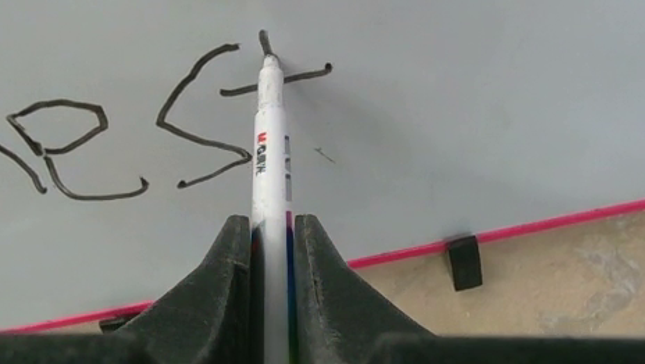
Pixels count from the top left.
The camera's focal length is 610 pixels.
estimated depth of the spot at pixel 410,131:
8.7in.
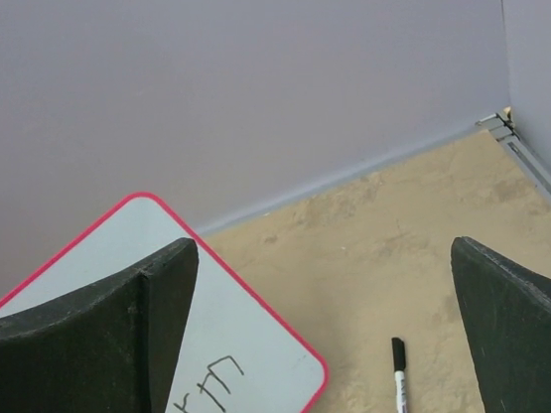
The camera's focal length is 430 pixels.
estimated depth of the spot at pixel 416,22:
23.8in.
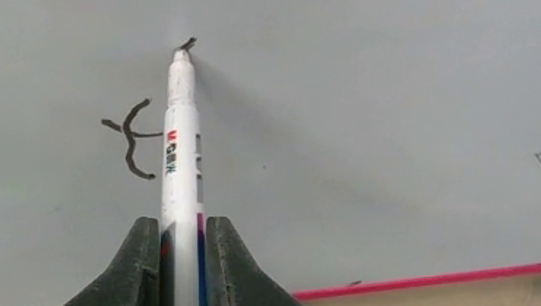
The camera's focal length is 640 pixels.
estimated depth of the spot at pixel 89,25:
7.3in.
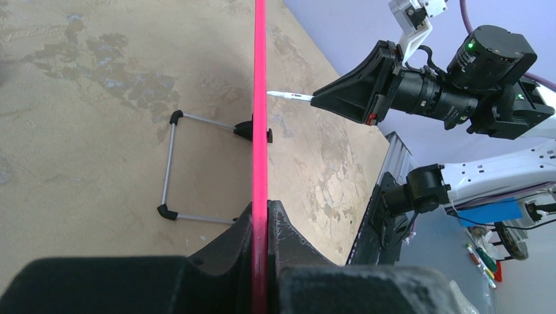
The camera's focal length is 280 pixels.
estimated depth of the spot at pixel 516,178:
19.8in.
